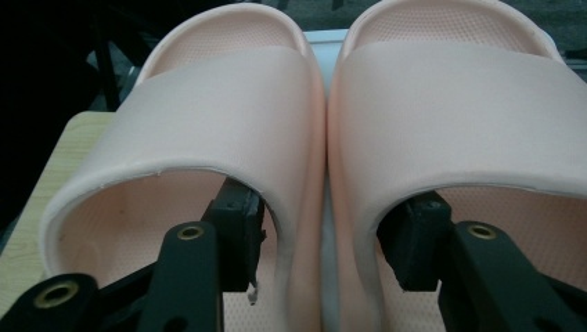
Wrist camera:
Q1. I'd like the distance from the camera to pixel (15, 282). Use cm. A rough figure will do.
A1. From the lens, pixel (15, 282) is about 35 cm away.

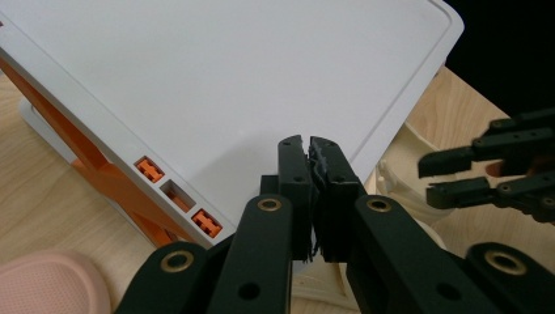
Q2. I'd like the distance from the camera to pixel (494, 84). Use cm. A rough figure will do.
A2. From the lens, pixel (494, 84) is about 49 cm away.

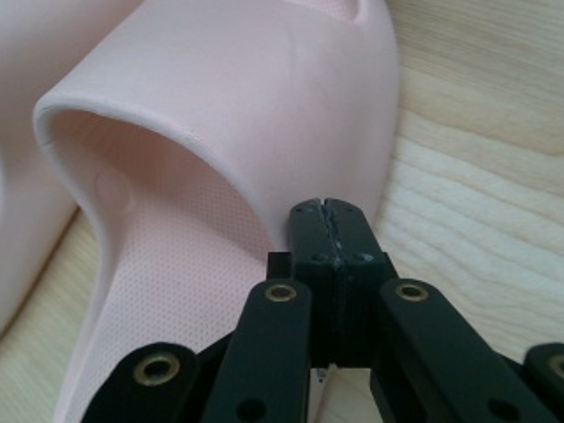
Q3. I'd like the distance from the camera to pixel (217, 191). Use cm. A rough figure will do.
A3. From the lens, pixel (217, 191) is about 17 cm away.

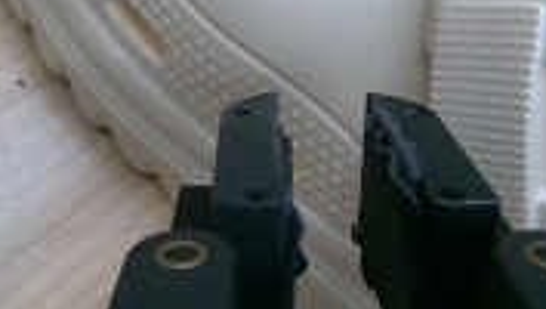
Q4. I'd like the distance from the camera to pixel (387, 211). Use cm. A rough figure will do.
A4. From the lens, pixel (387, 211) is about 9 cm away.

